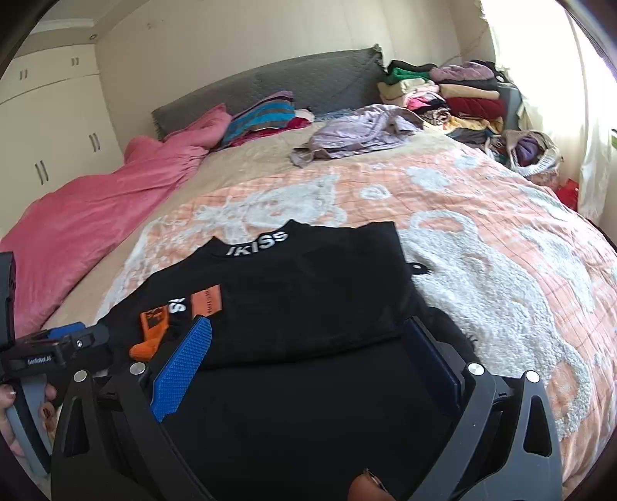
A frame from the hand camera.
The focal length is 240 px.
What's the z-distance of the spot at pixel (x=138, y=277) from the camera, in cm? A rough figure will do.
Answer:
37
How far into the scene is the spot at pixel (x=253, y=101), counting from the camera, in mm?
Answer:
1645
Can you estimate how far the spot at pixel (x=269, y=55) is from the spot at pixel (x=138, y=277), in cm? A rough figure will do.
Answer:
218
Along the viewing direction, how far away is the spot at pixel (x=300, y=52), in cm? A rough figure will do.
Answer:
156
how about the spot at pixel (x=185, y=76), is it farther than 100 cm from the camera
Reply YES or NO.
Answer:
YES
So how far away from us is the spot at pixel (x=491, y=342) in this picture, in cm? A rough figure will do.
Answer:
15
